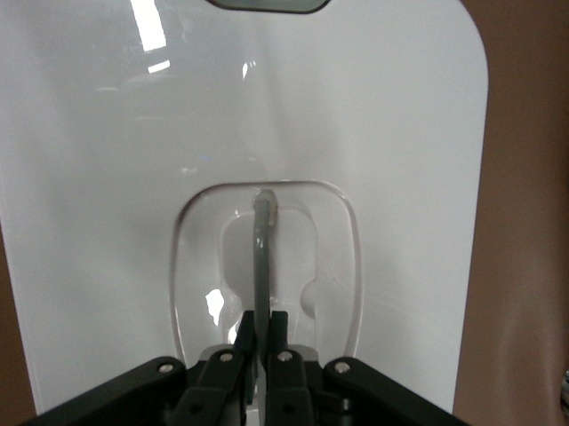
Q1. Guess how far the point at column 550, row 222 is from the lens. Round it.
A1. 16 inches

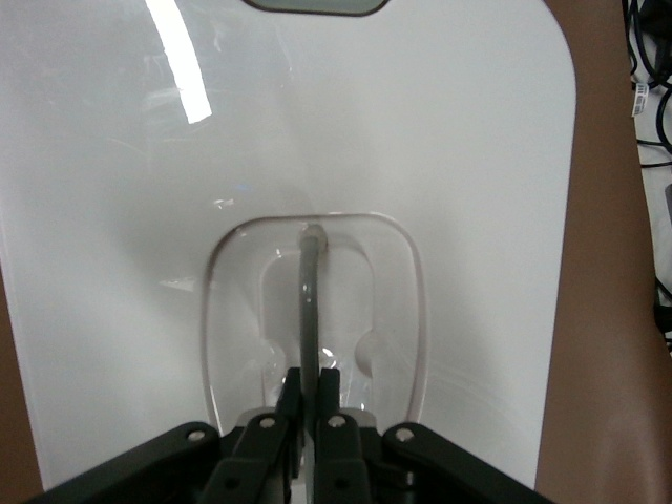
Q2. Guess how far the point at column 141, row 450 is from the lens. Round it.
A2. 4 inches

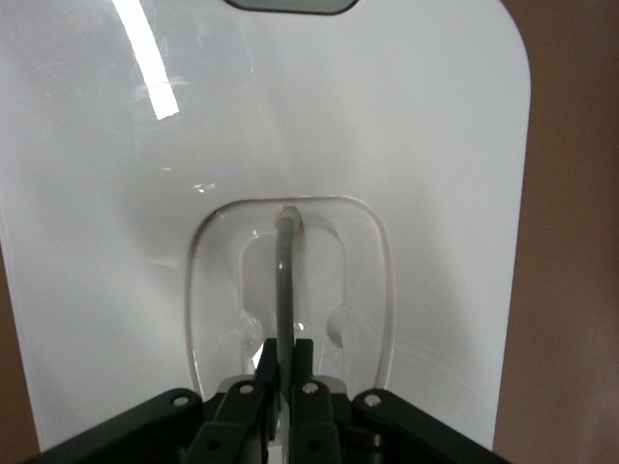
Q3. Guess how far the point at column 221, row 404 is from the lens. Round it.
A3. 4 inches

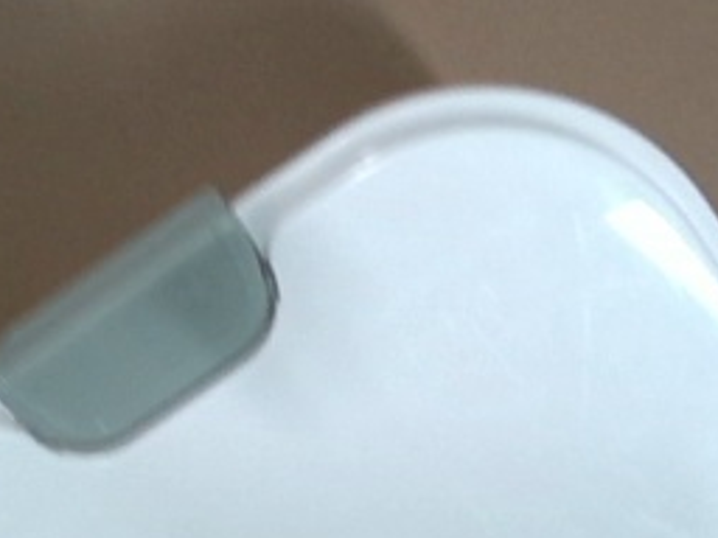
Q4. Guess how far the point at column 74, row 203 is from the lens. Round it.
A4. 16 inches

